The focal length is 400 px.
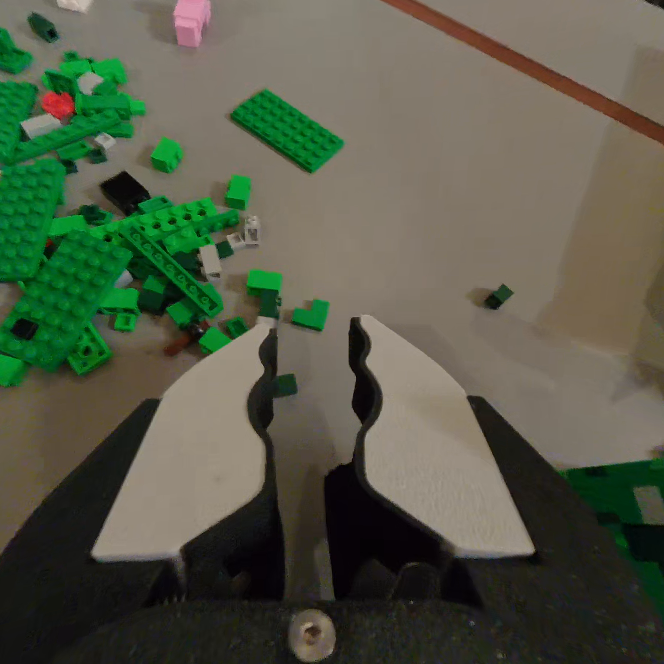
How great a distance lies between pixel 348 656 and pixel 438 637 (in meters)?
0.011

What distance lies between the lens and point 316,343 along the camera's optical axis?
198mm

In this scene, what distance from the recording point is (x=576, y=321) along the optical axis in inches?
8.94

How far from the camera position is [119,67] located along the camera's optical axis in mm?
251

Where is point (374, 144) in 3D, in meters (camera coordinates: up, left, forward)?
(0.116, -0.026, 0.264)

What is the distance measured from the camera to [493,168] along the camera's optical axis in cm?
27.0

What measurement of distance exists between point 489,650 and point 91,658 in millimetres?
47

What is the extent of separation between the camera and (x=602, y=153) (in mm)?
291

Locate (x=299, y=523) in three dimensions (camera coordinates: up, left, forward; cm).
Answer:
(-8.0, 1.4, 16.1)

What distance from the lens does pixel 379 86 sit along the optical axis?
0.289 metres

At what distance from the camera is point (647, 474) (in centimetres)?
10.9

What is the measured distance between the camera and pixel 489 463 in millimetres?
77

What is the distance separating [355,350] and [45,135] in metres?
0.222

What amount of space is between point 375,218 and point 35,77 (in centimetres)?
22.1
